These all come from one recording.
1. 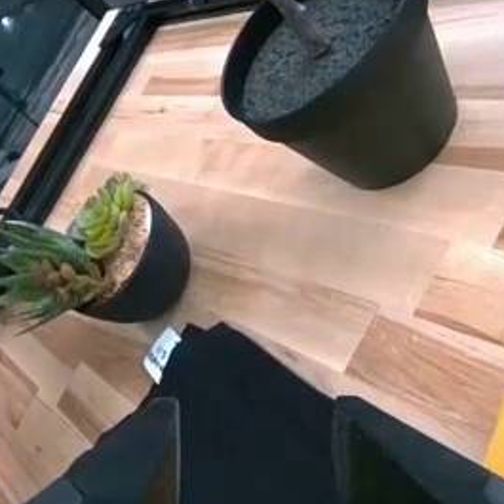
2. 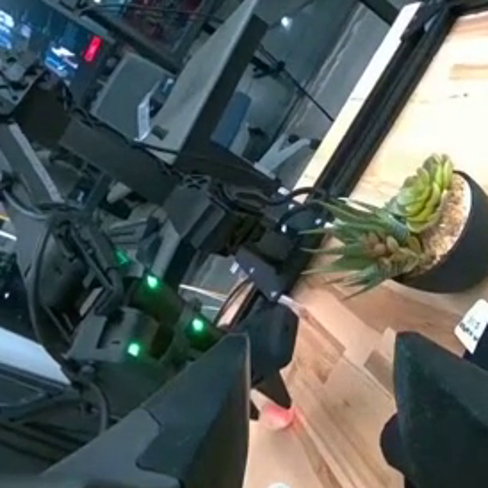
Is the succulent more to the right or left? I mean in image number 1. left
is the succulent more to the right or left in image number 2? right
